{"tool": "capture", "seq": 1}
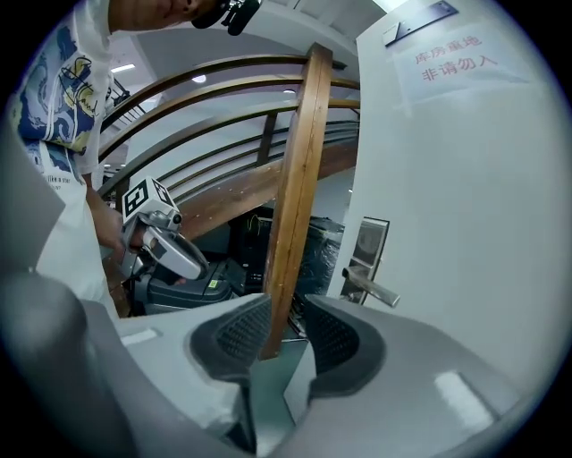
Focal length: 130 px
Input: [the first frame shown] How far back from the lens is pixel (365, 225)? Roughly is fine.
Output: 0.30 m.
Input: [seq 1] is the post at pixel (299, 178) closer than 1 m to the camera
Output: Yes.
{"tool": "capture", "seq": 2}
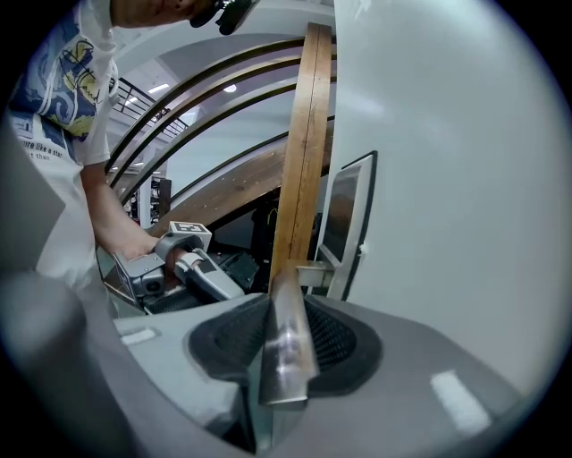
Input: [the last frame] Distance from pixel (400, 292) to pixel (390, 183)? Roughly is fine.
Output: 0.07 m.
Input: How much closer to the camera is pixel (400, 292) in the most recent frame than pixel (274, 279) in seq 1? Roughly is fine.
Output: 0.61 m.
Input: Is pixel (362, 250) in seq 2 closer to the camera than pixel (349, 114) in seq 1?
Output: Yes.
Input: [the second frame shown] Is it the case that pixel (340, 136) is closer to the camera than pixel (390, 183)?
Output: No.
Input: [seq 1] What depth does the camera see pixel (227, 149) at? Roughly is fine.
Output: 1.64 m.
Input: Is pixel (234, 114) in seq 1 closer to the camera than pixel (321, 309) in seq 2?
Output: No.
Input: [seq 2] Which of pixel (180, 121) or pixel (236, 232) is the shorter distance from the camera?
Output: Pixel (236, 232).
